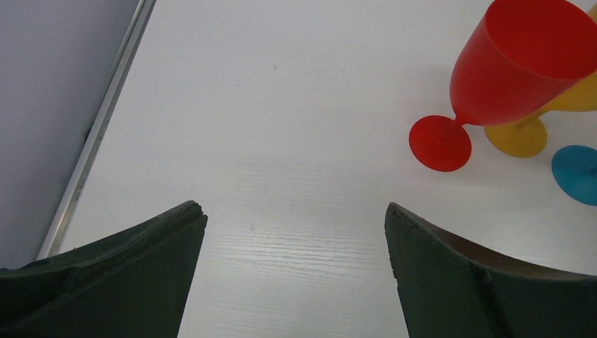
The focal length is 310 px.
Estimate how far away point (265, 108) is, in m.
0.385
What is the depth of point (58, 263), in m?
0.074
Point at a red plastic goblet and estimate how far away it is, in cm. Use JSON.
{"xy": [529, 52], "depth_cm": 24.4}
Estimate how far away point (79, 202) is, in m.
0.340
